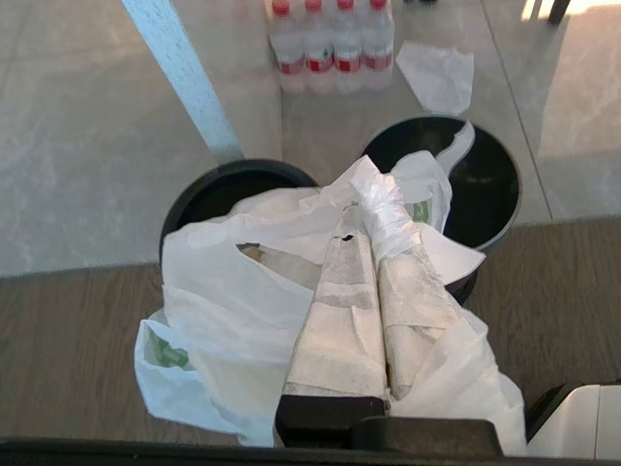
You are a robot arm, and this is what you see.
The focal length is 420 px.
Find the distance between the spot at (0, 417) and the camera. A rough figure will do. 75 cm.
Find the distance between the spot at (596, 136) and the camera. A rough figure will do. 83 cm.
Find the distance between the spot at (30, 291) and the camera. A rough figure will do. 84 cm.
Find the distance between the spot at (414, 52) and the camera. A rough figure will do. 98 cm.
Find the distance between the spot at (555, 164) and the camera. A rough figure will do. 82 cm.
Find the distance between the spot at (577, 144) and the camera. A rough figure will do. 83 cm.
